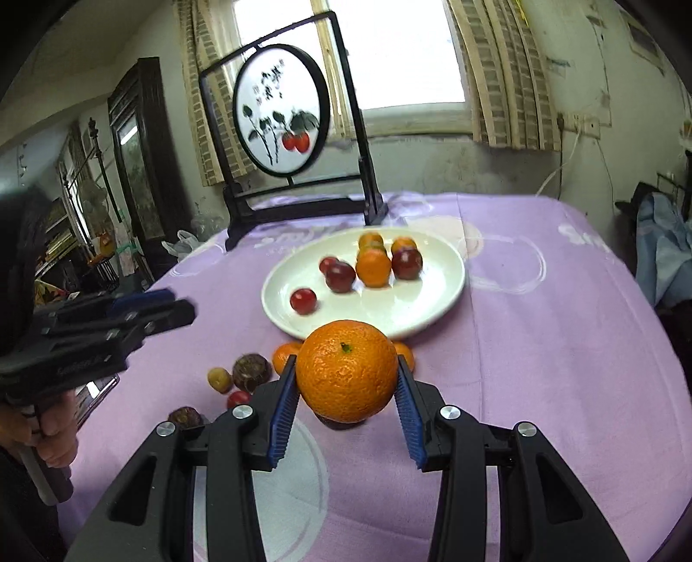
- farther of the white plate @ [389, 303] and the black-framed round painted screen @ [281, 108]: the black-framed round painted screen
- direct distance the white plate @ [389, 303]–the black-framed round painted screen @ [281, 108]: 0.418 m
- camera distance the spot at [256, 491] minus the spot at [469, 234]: -0.231 m
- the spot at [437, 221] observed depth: 0.449 m
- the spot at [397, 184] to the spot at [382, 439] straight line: 1.070 m
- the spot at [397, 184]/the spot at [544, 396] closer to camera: the spot at [544, 396]
